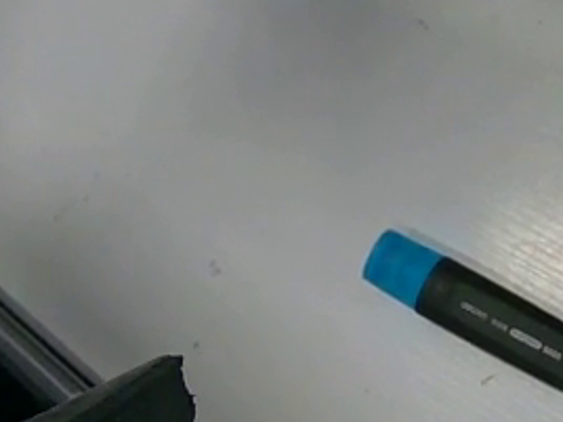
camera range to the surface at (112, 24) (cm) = 55
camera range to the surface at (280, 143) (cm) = 43
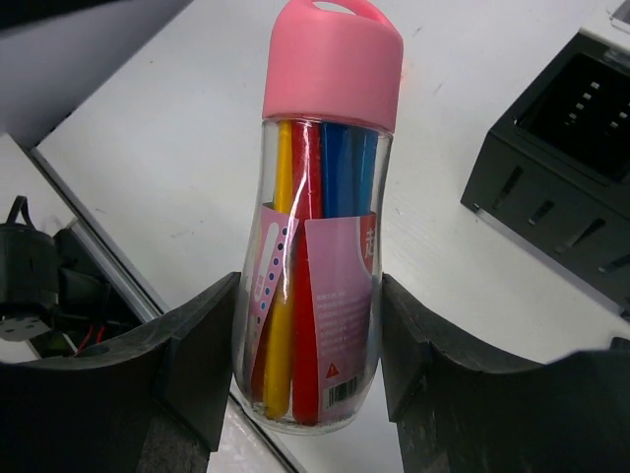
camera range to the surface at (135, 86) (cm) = 52
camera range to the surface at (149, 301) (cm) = 42
